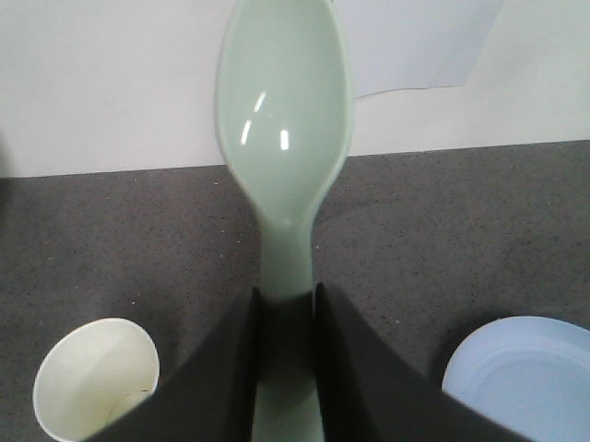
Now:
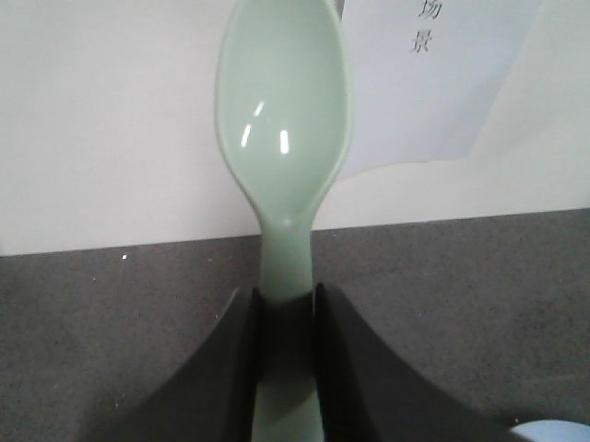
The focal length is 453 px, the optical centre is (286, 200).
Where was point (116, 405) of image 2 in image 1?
[132, 303]
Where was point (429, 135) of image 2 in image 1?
[427, 59]
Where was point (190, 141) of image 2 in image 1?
[197, 61]
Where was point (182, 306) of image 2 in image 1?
[191, 222]
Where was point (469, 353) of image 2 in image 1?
[458, 264]
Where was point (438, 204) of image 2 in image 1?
[435, 134]
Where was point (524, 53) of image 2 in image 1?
out of view
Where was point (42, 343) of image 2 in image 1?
[62, 252]
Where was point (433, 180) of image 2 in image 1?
[431, 107]
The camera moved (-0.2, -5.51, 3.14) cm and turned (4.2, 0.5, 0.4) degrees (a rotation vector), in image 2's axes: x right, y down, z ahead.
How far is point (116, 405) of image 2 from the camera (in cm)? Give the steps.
In image 1: (132, 303)
Lens distortion: small
Without the rotation = (132, 303) rotated by (-4.2, -0.5, -0.4) degrees = (125, 340)
Disparity in y = 340 − 405 = -65 px
Pixels from centre = 340 − 200 = 140 px
Depth = (focal length × move down − pixels from centre × move ahead) ÷ disparity = (453 × (-5.51) − 140 × 3.14) ÷ (-65) = (-2496.03 − 439.6) ÷ (-65) = -2935.63 ÷ (-65) = 45.2 cm
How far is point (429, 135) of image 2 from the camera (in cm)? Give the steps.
In image 1: (427, 59)
Lens distortion: small
Without the rotation = (427, 59) rotated by (-4.2, -0.5, -0.4) degrees = (419, 94)
Disparity in y = 94 − 135 = -41 px
Pixels from centre = 94 − 200 = -106 px
Depth = (focal length × move down − pixels from centre × move ahead) ÷ disparity = (453 × (-5.51) − (-106) × 3.14) ÷ (-41) = (-2496.03 − (-332.84)) ÷ (-41) = -2163.19 ÷ (-41) = 52.8 cm
